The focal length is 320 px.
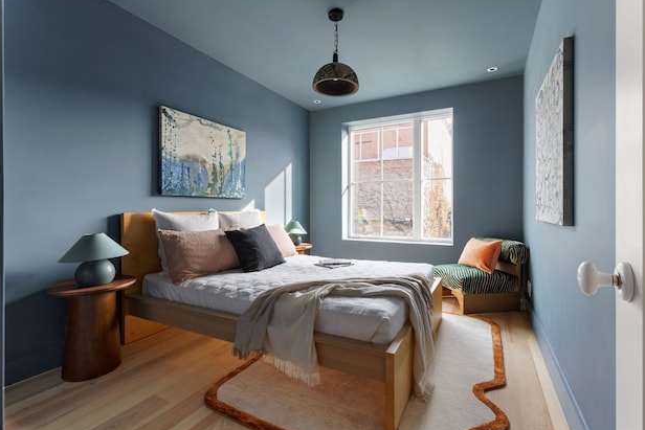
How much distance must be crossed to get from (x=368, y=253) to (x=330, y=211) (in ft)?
2.85

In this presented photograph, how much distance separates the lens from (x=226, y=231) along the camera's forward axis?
280 centimetres

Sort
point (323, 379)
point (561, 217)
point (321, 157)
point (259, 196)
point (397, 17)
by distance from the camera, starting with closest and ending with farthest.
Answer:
point (561, 217) < point (323, 379) < point (397, 17) < point (259, 196) < point (321, 157)

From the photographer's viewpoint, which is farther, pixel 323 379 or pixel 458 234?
pixel 458 234

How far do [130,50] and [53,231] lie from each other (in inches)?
60.8

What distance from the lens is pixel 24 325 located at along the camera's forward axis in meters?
2.05

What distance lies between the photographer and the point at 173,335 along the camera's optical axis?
2776 mm

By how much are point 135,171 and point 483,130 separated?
3.83 m

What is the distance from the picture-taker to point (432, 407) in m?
1.75

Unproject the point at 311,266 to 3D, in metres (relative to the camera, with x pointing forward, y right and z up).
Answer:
(2.85, -0.10, -0.46)

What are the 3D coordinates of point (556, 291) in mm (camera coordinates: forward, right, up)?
(2032, 1511, -493)

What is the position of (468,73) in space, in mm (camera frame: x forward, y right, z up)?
(3666, 1707, 1651)

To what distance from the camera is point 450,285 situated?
11.0ft

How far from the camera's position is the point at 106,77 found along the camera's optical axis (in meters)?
2.43

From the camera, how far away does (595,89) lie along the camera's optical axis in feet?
4.28

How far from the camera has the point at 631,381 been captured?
490mm

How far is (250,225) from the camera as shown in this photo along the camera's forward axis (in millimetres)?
3389

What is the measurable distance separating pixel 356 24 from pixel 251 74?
5.03 ft

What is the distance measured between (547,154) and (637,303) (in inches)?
79.8

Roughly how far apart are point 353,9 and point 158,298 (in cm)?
274

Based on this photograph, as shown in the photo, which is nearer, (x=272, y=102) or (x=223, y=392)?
(x=223, y=392)

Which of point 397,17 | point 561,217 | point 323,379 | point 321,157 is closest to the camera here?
point 561,217

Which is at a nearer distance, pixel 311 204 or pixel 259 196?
pixel 259 196
